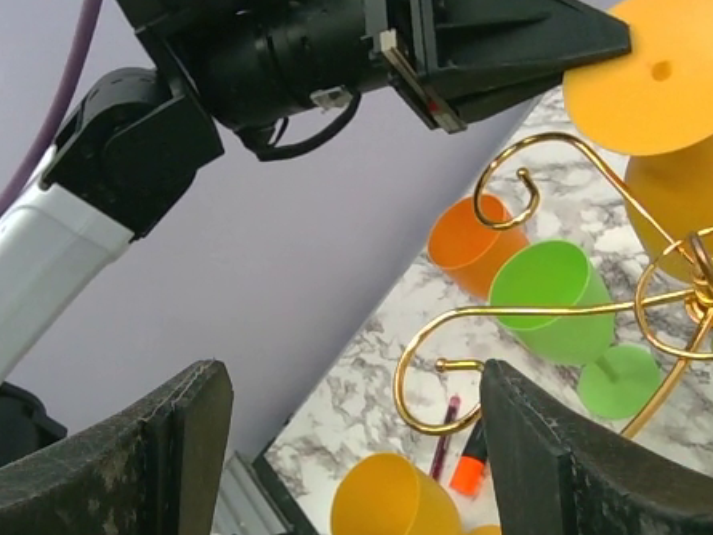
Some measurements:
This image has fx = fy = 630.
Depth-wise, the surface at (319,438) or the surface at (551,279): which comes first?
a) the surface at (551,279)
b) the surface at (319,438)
a

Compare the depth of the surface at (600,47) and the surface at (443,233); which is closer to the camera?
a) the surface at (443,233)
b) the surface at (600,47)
b

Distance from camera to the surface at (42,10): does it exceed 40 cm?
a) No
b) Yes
b

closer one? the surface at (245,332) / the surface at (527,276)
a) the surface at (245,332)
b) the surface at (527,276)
b

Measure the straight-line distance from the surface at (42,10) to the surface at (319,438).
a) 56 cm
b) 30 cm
a

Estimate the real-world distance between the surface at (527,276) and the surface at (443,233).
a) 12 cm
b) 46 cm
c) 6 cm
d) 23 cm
a

